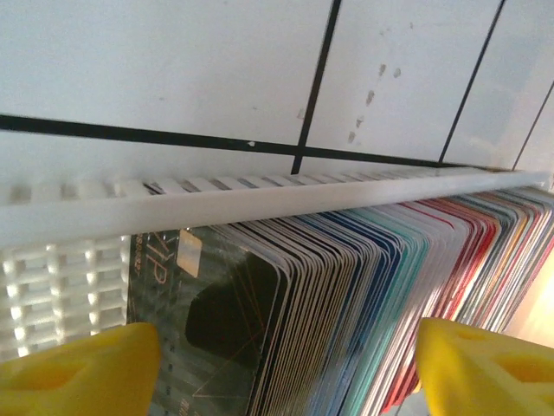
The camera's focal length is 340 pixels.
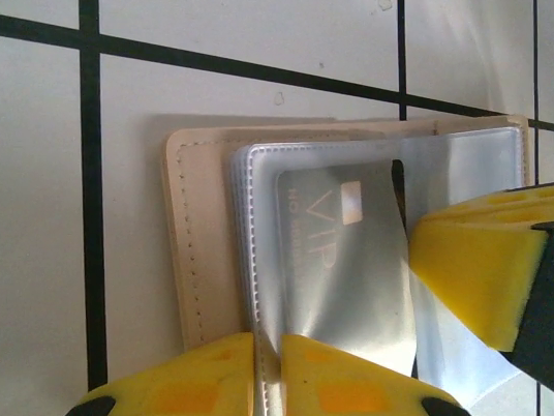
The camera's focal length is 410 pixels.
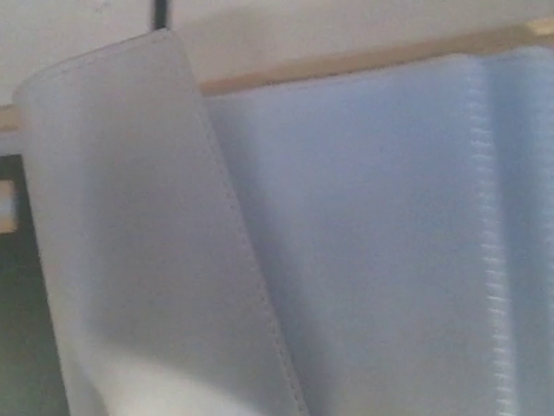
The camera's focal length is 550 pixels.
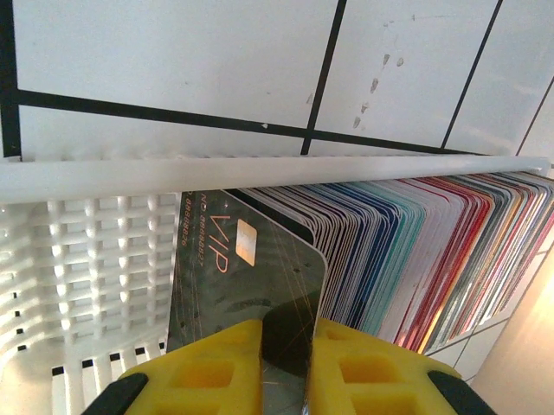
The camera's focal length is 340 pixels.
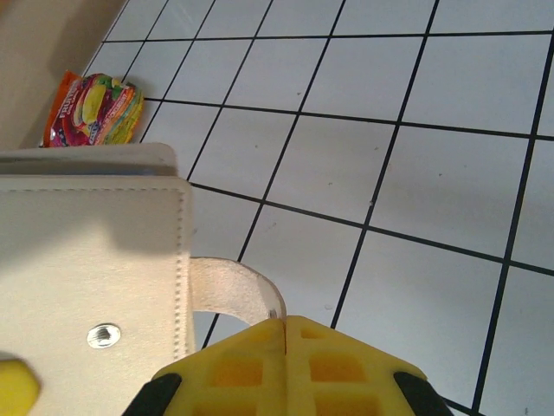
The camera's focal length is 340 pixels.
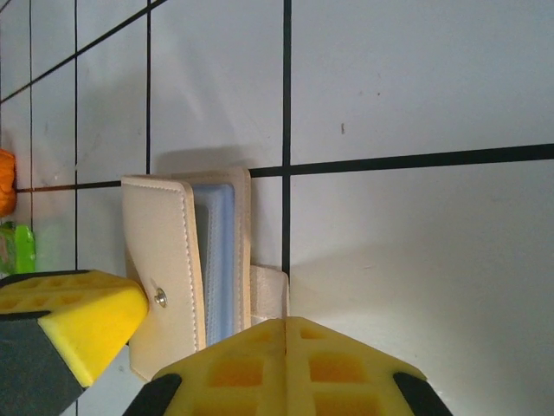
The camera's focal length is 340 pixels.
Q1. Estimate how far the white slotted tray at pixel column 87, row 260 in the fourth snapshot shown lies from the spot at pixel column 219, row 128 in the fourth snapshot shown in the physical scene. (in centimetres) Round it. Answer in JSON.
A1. {"result_cm": 6}

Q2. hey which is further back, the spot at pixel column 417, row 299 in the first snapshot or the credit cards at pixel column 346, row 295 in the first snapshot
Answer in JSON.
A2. {"result": "spot at pixel column 417, row 299 in the first snapshot"}

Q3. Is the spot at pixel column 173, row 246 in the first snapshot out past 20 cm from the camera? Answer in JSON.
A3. {"result": false}

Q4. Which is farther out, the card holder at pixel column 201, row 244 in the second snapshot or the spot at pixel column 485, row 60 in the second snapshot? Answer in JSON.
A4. {"result": "spot at pixel column 485, row 60 in the second snapshot"}

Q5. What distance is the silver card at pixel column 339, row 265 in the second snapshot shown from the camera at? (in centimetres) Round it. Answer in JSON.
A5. {"result_cm": 11}

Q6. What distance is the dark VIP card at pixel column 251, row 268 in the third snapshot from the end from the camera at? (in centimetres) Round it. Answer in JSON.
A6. {"result_cm": 9}

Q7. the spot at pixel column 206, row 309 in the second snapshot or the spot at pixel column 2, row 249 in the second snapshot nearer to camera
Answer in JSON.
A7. {"result": "spot at pixel column 2, row 249 in the second snapshot"}

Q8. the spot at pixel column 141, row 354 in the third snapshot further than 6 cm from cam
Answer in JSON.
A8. {"result": true}

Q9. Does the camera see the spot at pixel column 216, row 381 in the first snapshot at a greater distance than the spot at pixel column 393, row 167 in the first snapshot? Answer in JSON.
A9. {"result": false}

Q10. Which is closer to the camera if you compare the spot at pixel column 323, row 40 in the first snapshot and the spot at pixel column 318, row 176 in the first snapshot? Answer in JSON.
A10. {"result": "spot at pixel column 323, row 40 in the first snapshot"}

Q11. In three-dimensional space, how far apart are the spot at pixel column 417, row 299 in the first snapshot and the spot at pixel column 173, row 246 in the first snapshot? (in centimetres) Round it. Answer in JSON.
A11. {"result_cm": 8}

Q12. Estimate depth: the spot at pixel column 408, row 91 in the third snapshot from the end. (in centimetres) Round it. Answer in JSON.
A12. {"result_cm": 16}

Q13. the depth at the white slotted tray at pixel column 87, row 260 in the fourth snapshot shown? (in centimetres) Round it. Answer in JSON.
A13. {"result_cm": 11}

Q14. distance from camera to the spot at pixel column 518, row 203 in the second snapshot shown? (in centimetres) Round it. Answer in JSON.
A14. {"result_cm": 12}

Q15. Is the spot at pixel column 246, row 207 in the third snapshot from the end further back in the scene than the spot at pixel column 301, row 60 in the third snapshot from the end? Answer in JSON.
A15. {"result": false}

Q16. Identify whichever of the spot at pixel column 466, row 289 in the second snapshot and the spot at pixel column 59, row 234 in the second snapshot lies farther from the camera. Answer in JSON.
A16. {"result": "spot at pixel column 466, row 289 in the second snapshot"}

